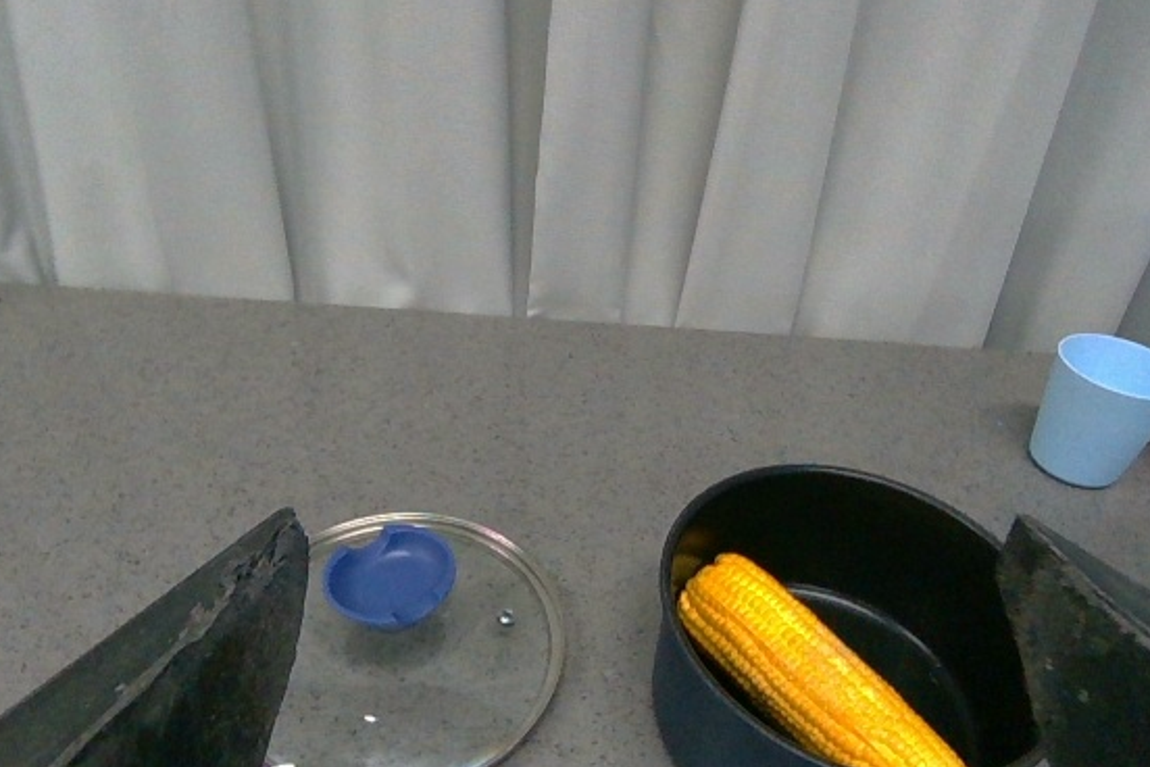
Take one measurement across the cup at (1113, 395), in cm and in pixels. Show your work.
True size: about 10.4 cm
Endpoints: (1083, 486), (1131, 341)
Apparent size = sqrt((1131 - 1083)^2 + (486 - 341)^2) = 153 px
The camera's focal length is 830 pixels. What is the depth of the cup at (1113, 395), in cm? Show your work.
Distance from the camera = focal length * true size / apparent size = 830 * 10.4 / 153 = 56.4 cm
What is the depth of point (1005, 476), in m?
0.574
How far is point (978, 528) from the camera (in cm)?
38.7
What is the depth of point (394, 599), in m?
0.386
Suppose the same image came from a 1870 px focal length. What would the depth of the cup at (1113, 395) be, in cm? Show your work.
Distance from the camera = focal length * true size / apparent size = 1870 * 10.4 / 153 = 127.1 cm
